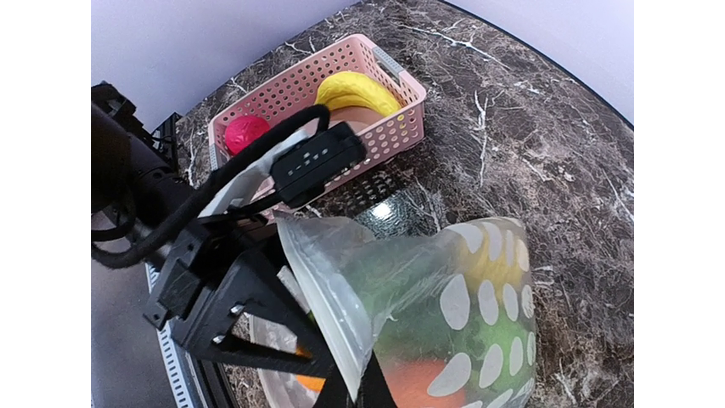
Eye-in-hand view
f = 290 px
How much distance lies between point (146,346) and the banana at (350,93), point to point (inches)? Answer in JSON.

{"answer_in": 21.7}

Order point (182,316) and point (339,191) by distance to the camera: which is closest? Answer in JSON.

{"answer": "point (182,316)"}

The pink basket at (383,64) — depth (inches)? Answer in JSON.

{"answer_in": 15.1}

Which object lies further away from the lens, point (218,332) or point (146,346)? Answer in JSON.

{"answer": "point (146,346)"}

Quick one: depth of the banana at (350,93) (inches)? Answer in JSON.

{"answer_in": 16.1}

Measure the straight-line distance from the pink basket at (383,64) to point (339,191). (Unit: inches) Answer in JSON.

{"answer_in": 7.7}

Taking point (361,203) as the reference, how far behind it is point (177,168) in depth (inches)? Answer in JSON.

{"answer_in": 6.7}

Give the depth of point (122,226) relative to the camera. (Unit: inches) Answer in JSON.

{"answer_in": 5.2}

